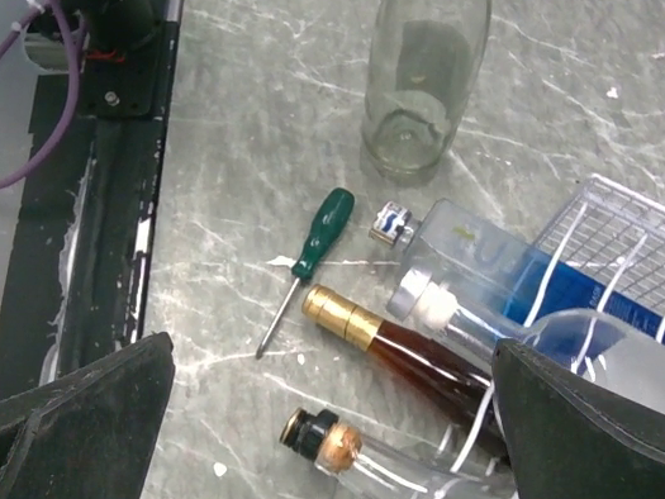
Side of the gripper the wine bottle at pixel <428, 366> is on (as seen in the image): right
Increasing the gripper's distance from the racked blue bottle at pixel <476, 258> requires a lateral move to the left.
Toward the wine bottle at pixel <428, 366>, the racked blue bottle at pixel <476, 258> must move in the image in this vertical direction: down.
